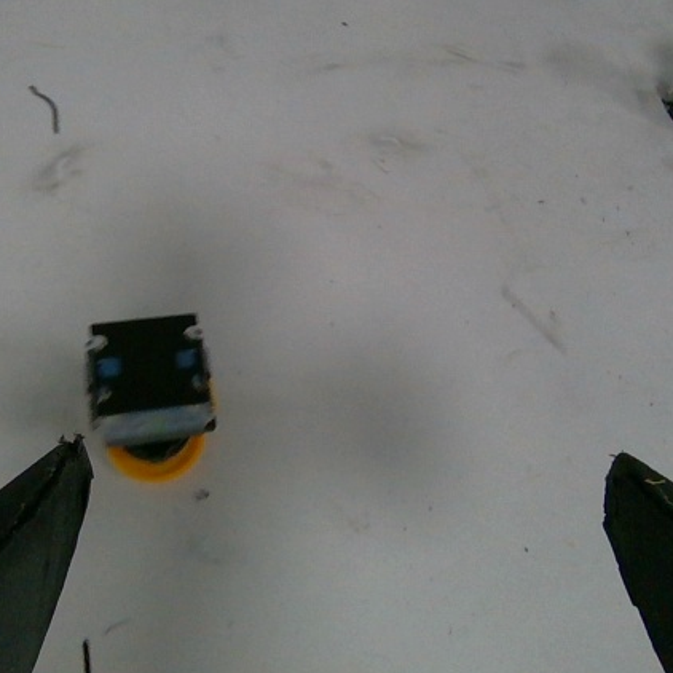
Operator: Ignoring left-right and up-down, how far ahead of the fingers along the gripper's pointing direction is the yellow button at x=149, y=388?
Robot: 0.070 m
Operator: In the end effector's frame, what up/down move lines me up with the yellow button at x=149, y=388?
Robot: down 0.040 m
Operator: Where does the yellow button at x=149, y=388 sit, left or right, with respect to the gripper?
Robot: left
